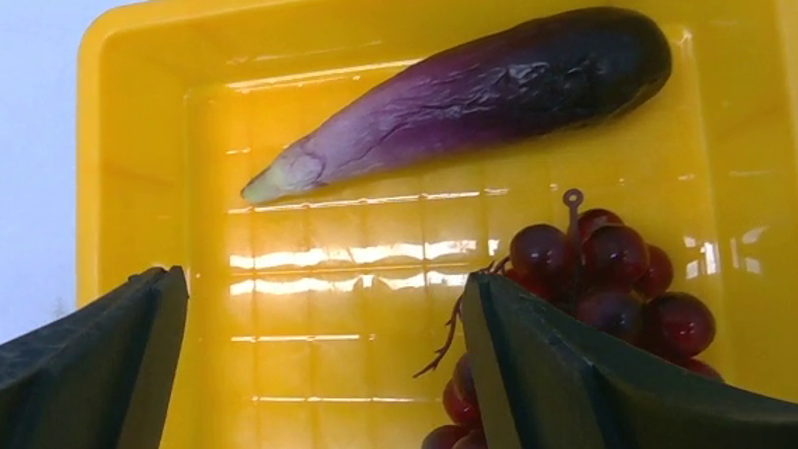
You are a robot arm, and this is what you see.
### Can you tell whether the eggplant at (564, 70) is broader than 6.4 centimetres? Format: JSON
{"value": false}

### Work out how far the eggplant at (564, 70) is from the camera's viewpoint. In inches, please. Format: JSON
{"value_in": 8.2}

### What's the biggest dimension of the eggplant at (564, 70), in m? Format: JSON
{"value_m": 0.131}

